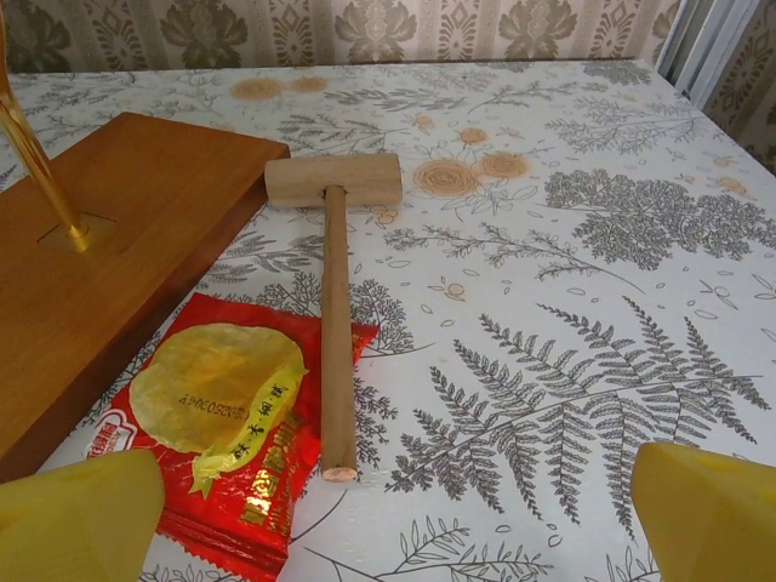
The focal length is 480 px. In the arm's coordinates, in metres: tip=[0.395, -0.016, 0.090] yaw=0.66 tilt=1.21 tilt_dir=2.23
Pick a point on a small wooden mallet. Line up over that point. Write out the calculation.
Small wooden mallet: pixel (332, 302)
Going straight down, the gripper lands at: (393, 573)
Offset right in the picture: about -0.025 m
Offset up in the picture: about 0.094 m
Picture right, in the arm's axes = (cos(yaw), sin(yaw)) = (cos(0.66), sin(0.66)) = (0.790, 0.613)
Picture up, in the arm's axes = (-sin(yaw), cos(yaw)) = (-0.613, 0.790)
Move = offset right * picture right + offset up * picture up = -0.025 * (0.790, 0.613) + 0.094 * (-0.613, 0.790) = (-0.077, 0.059) m
New position = tip + move = (0.395, -0.016) + (-0.077, 0.059) = (0.318, 0.043) m
Distance to move = sqrt((-0.077)^2 + 0.059^2) = 0.097 m
Already lined up (within 0.02 m)? 0.097 >= 0.02, so no
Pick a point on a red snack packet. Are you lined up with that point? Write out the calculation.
Red snack packet: pixel (230, 424)
Going straight down, the gripper lands at: (393, 573)
Offset right in the picture: about -0.055 m
Offset up in the picture: about 0.039 m
Picture right, in the arm's axes = (cos(yaw), sin(yaw)) = (cos(0.66), sin(0.66)) = (0.790, 0.613)
Picture up, in the arm's axes = (-sin(yaw), cos(yaw)) = (-0.613, 0.790)
Move = offset right * picture right + offset up * picture up = -0.055 * (0.790, 0.613) + 0.039 * (-0.613, 0.790) = (-0.067, -0.003) m
New position = tip + move = (0.395, -0.016) + (-0.067, -0.003) = (0.328, -0.019) m
Distance to move = sqrt((-0.067)^2 + (-0.003)^2) = 0.067 m
Lined up (within 0.02 m)? 0.067 >= 0.02, so no
